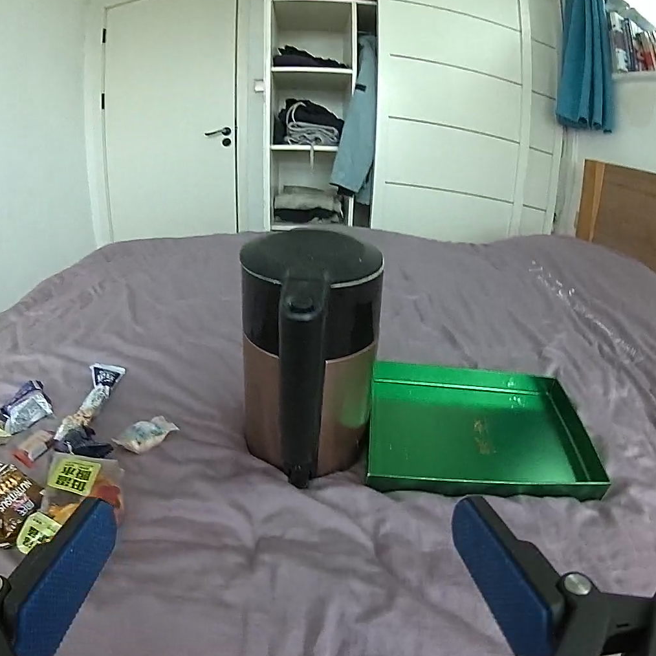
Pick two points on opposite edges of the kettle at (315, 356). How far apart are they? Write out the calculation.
Physical size ≈ 12.3 cm
Edges: (243, 359), (374, 355)
Apparent size = sqrt((374 - 243)^2 + (359 - 355)^2) = 131 px
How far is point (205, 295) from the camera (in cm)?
79.9
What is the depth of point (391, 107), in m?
1.311
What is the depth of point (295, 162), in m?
1.829
